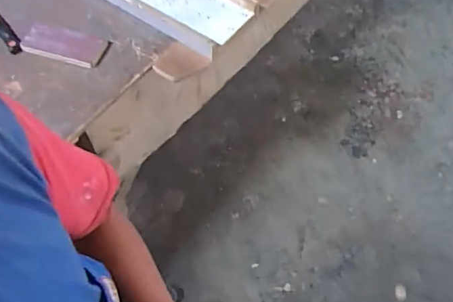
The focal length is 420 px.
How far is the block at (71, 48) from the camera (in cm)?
95.2
